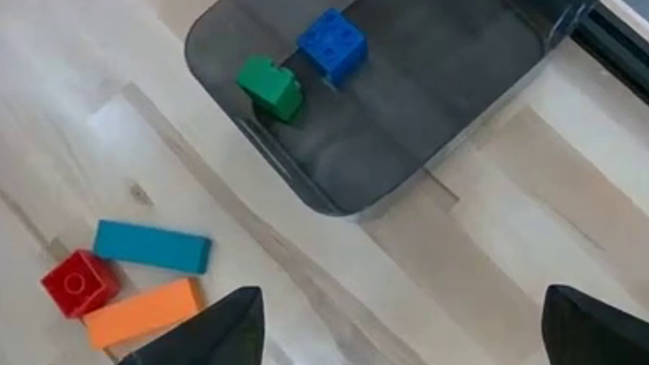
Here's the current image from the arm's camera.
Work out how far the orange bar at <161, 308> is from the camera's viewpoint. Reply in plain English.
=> 33.3 centimeters from the camera.
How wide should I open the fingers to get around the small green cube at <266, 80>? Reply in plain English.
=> About 2.7 centimeters.
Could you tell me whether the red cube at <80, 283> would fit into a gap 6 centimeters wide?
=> yes
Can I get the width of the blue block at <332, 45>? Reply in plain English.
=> Around 3.7 centimeters across.
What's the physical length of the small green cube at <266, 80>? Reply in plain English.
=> around 4.1 centimeters
